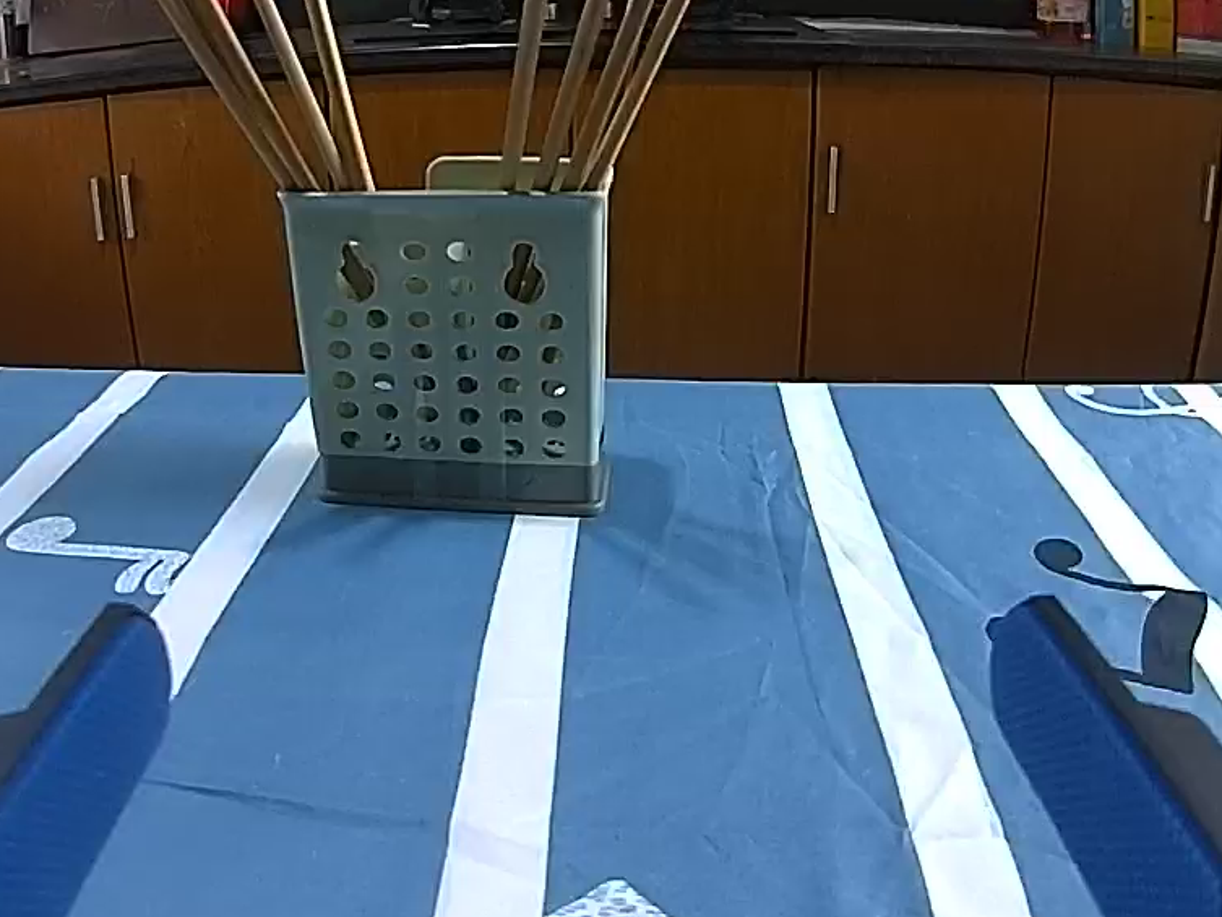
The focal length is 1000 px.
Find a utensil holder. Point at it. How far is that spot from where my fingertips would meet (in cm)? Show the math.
Where the fingertips would meet: at (591, 612), depth: about 12.9 cm
Utensil holder: at (447, 301), depth: about 39.9 cm
Ahead = object depth - fingertip depth = 39.9 - 12.9 = 27.0 cm
Right of the fingertips: about -5.6 cm
Down from the fingertips: about -5.1 cm
Total distance = sqrt(ahead^2 + right^2 + down^2) = sqrt(27.0^2 + (-5.6)^2 + (-5.1)^2) = 28.0 cm
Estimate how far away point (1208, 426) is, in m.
0.50
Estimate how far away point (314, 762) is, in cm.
28.1
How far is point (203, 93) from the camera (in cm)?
146.6
